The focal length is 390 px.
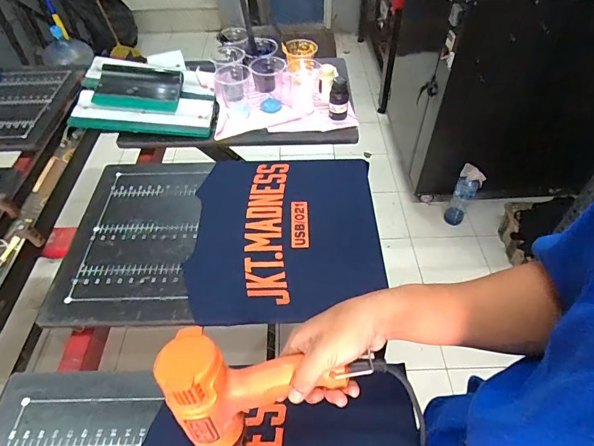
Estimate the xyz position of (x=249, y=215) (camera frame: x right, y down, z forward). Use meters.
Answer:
(-0.099, -0.016, 0.823)

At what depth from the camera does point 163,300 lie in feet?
2.272

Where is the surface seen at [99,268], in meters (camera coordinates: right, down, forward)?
(-0.368, 0.085, 0.734)

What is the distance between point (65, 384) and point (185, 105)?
0.708 metres

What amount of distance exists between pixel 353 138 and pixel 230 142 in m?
0.314

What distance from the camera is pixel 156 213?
837mm

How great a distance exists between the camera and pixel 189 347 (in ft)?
1.255

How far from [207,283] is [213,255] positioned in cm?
6.2

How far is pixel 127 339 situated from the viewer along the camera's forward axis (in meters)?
0.656

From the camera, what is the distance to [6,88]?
1.205m

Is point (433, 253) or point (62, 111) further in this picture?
point (433, 253)

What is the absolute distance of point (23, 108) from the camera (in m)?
1.111

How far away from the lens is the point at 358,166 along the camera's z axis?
92.5 centimetres

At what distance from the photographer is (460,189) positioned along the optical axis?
1792 mm

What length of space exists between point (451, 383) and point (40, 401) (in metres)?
0.682

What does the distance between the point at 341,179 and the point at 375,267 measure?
0.844 feet

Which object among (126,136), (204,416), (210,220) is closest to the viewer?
(204,416)

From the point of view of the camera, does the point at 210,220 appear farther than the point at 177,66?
No

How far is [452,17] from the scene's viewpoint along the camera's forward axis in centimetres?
133.1

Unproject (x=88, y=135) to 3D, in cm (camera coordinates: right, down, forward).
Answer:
(-53.9, -22.6, 101.7)

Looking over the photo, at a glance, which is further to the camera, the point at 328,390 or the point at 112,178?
the point at 112,178

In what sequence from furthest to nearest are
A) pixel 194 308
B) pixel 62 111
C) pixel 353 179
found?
pixel 62 111, pixel 353 179, pixel 194 308

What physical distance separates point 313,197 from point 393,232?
3.811ft
